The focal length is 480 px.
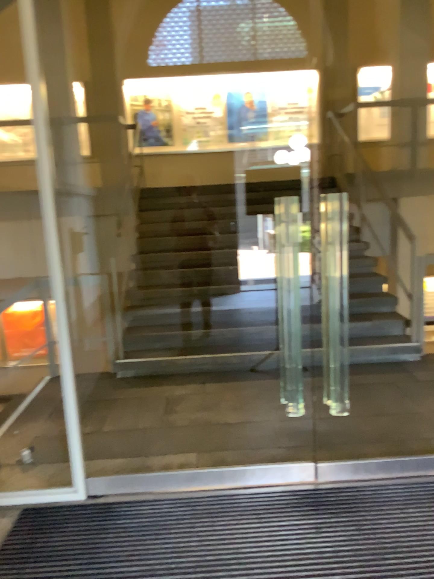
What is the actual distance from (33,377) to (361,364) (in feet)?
9.70

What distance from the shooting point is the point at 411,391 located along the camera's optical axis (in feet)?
12.0

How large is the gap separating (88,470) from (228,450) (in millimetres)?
833

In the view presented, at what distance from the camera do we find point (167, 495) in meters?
2.51

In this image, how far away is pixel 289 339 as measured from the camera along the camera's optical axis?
8.22 feet

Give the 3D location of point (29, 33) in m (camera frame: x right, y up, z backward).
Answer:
(-0.85, 1.13, -2.16)

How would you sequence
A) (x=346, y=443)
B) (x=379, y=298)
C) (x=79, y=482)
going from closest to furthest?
(x=79, y=482), (x=346, y=443), (x=379, y=298)

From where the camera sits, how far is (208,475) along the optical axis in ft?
8.44

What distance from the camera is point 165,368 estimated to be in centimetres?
429

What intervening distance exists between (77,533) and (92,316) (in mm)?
2383

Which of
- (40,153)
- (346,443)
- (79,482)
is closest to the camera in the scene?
(40,153)

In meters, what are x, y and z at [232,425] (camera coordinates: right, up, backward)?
(0.12, -0.99, -3.31)

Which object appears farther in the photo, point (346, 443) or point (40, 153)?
point (346, 443)

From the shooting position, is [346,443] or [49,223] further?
[346,443]

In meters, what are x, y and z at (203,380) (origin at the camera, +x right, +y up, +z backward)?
(-0.11, -0.85, -4.19)

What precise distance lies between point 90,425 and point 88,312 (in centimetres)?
131

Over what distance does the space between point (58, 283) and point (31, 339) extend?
88.9 inches

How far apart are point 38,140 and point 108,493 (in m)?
1.82

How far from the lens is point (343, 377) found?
4.04 metres

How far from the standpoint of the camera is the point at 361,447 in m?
2.87

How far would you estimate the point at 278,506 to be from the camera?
2.41 m

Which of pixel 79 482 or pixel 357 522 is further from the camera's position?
pixel 79 482

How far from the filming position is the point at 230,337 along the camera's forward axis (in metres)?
4.64
